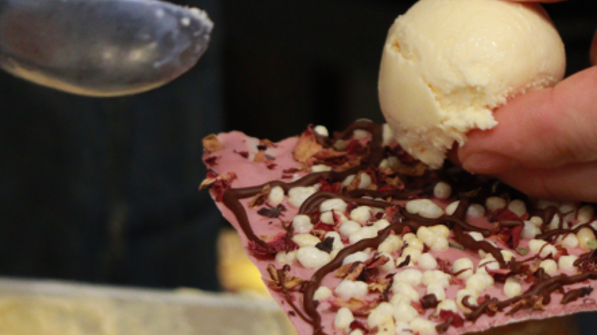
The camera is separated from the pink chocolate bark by 11.6 in.
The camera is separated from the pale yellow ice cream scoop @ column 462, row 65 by 11.9 in.
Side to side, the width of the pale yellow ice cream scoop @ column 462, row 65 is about 1.7 in.
